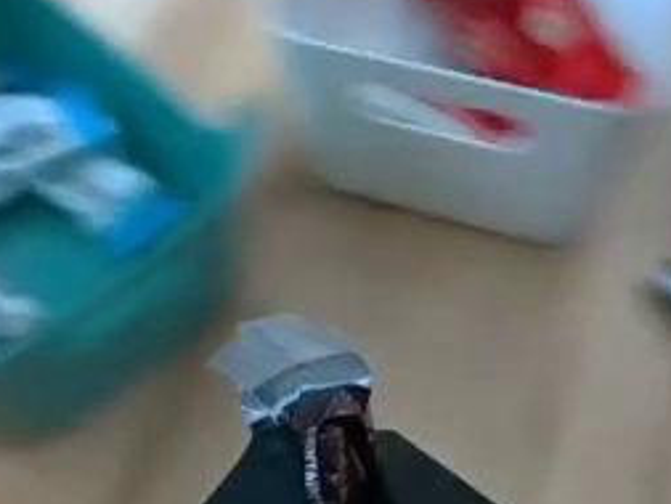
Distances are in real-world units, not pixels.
Work out how far the spot at pixel (338, 378) is from the spot at pixel (502, 314). Roughly is fine. The spot at pixel (338, 378) and the spot at pixel (502, 314) are 226 mm apart.
The spot at pixel (423, 216): less than 700 mm from camera? (yes/no) yes
is the spot at pixel (502, 314) more distant from the lens than the spot at pixel (608, 27)
(yes/no) no
